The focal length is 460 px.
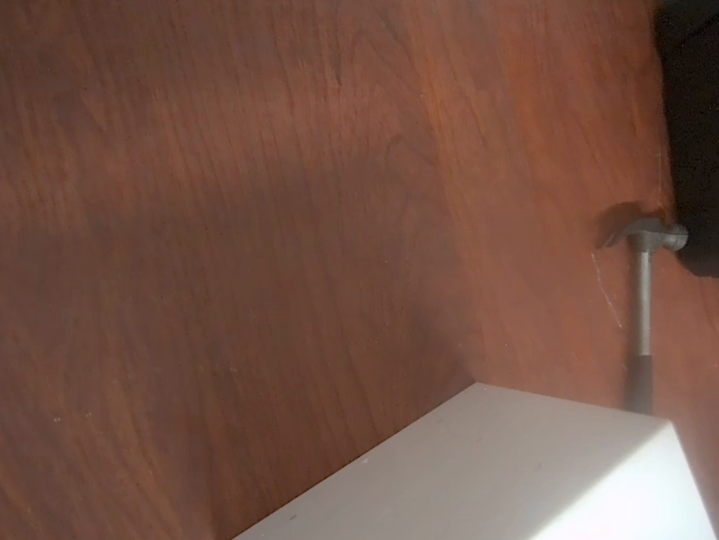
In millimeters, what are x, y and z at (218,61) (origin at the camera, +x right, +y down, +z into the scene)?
(-64, -93, 262)

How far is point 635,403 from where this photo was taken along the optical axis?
278mm

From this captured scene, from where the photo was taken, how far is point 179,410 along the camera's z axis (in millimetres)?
237

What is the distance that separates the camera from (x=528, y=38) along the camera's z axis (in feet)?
0.973

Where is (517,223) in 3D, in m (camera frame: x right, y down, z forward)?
(0.100, -0.027, 0.281)

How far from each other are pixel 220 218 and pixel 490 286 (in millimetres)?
148

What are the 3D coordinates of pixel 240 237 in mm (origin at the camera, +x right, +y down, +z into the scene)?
(-55, -13, 251)

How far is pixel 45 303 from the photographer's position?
9.25 inches

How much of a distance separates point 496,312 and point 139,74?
209 millimetres

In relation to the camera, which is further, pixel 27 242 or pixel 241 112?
pixel 241 112

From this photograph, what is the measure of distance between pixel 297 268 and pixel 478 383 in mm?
117

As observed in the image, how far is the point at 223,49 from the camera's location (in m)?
0.264

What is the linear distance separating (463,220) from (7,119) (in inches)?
8.21

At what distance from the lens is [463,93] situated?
0.935ft

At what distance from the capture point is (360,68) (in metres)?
0.276

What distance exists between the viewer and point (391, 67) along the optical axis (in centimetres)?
27.9

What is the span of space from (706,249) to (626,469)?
0.227 metres

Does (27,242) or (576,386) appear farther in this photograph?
(576,386)

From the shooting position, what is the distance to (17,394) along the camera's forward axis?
229mm

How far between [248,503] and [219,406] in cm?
4.7

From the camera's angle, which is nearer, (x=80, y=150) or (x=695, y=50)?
(x=80, y=150)
